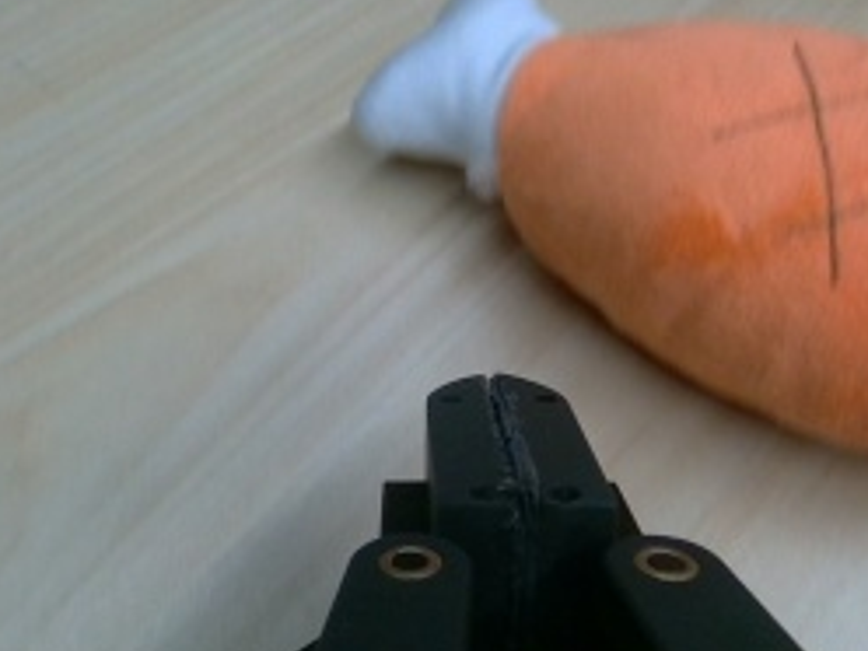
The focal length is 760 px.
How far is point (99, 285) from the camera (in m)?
0.16
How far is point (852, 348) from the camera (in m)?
0.12
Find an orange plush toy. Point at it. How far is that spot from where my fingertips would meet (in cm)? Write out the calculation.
Where the fingertips would meet: pixel (488, 442), depth: about 11.4 cm
Orange plush toy: pixel (852, 236), depth: about 11.9 cm
Ahead = object depth - fingertip depth = 11.9 - 11.4 = 0.5 cm
Right of the fingertips: about 5.8 cm
Down from the fingertips: about -3.2 cm
Straight-line distance = sqrt(ahead^2 + right^2 + down^2) = sqrt(0.5^2 + 5.8^2 + (-3.2)^2) = 6.6 cm
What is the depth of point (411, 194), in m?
0.18
